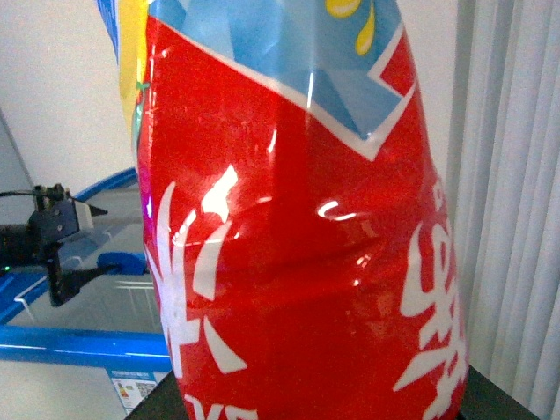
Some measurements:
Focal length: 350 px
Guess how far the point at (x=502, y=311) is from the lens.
57.1 cm.
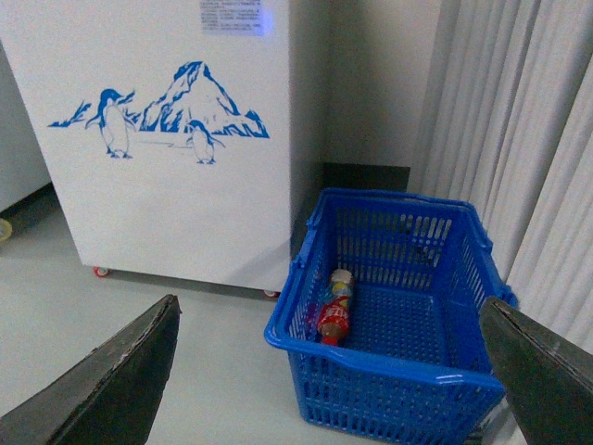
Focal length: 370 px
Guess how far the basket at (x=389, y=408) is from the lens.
53.3 cm.
